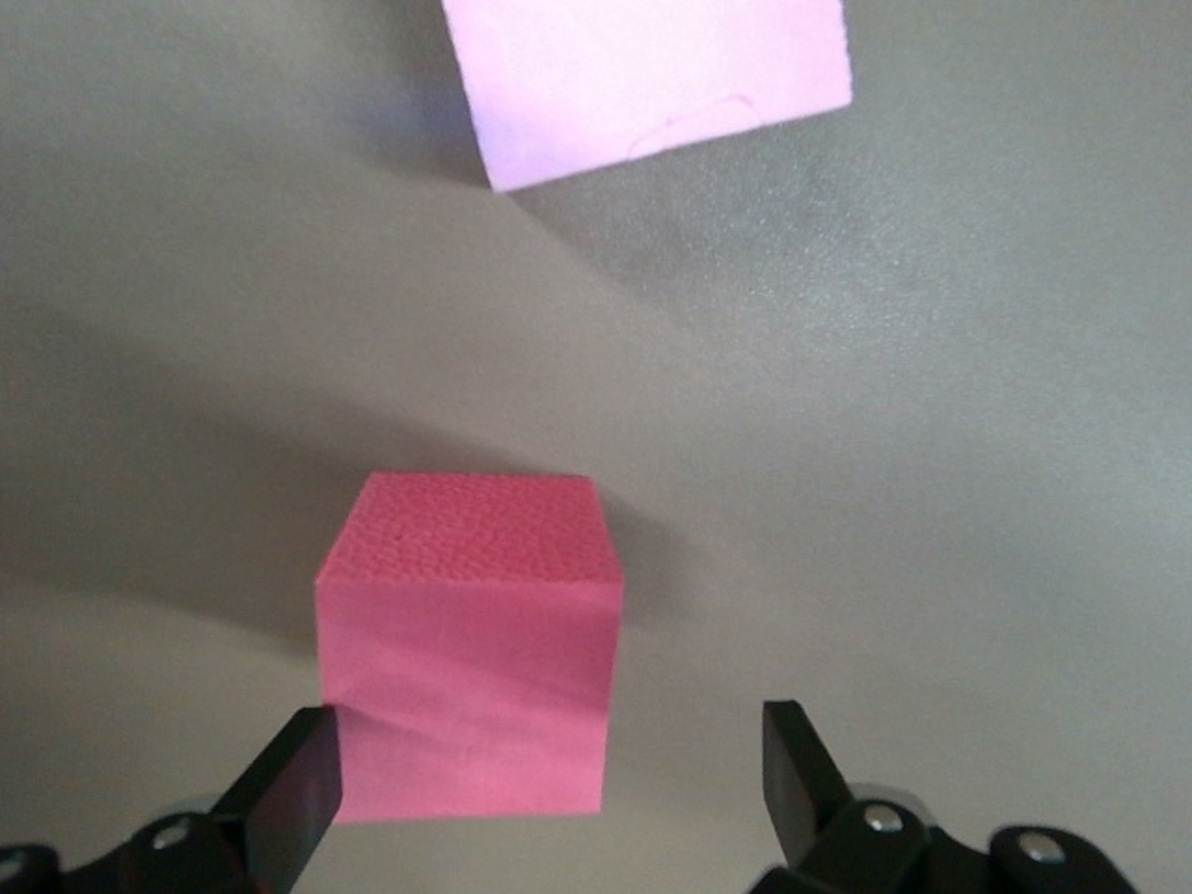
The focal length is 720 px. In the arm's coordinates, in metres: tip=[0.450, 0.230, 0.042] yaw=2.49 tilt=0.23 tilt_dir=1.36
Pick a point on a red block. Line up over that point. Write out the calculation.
Red block: pixel (475, 636)
Going straight down, the gripper lands at: (552, 712)
Gap right in the picture ≈ -0.015 m
Gap up in the picture ≈ 0.029 m
Picture right, in the arm's axes = (cos(yaw), sin(yaw)) = (cos(2.49), sin(2.49)) = (-0.795, 0.606)
Picture up, in the arm's axes = (-sin(yaw), cos(yaw)) = (-0.606, -0.795)
Move = gap right × picture right + gap up × picture up = -0.015 × (-0.795, 0.606) + 0.029 × (-0.606, -0.795) = (-0.006, -0.032) m
Target = tip + move = (0.450, 0.230) + (-0.006, -0.032) = (0.444, 0.198) m
Distance to move = √((-0.006)² + (-0.032)²) = 0.033 m
Already lined up (within 0.02 m)? 0.033 ≥ 0.02, so no
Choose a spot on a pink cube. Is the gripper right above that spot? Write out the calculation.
Pink cube: pixel (652, 77)
Going straight down, the gripper lands at: (552, 712)
Gap right in the picture ≈ 0.019 m
Gap up in the picture ≈ 0.129 m
Picture right, in the arm's axes = (cos(yaw), sin(yaw)) = (cos(2.49), sin(2.49)) = (-0.795, 0.606)
Picture up, in the arm's axes = (-sin(yaw), cos(yaw)) = (-0.606, -0.795)
Move = gap right × picture right + gap up × picture up = 0.019 × (-0.795, 0.606) + 0.129 × (-0.606, -0.795) = (-0.093, -0.091) m
Target = tip + move = (0.450, 0.230) + (-0.093, -0.091) = (0.357, 0.139) m
Distance to move = √((-0.093)² + (-0.091)²) = 0.130 m
Lined up (within 0.02 m)? 0.130 ≥ 0.02, so no
